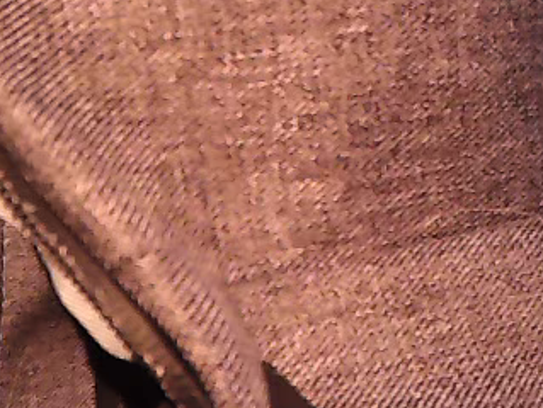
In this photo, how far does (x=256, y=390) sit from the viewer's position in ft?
0.331

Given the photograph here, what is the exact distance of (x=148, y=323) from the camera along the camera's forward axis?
9.3cm

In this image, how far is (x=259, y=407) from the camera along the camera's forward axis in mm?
100

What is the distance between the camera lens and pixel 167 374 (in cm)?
9.5

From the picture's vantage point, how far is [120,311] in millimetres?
94
